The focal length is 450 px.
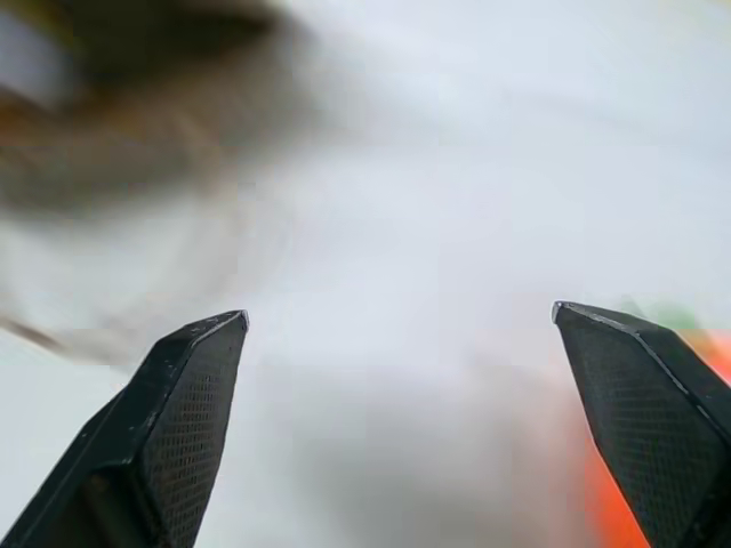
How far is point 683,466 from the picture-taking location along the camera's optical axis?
0.06 metres

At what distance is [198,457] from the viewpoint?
7.3cm

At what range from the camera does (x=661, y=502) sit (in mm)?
66

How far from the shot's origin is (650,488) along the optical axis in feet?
0.22

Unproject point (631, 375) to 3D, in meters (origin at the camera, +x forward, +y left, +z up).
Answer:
(0.073, -0.044, -0.016)

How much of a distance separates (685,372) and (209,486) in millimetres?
78

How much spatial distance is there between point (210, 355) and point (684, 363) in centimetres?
7.6

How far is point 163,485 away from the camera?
0.06 meters

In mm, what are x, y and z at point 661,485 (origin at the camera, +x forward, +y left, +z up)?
(66, -44, -31)

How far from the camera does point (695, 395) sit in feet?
0.20

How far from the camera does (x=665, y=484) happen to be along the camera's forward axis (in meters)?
0.07

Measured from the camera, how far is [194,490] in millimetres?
72

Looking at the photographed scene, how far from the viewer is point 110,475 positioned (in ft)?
0.18

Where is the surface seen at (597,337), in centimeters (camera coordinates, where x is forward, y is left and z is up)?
(8.4, -4.5, -1.2)

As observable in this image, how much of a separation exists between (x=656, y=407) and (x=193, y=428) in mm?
71

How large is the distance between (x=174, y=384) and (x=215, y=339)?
0.02 m

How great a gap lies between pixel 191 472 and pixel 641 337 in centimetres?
7.5
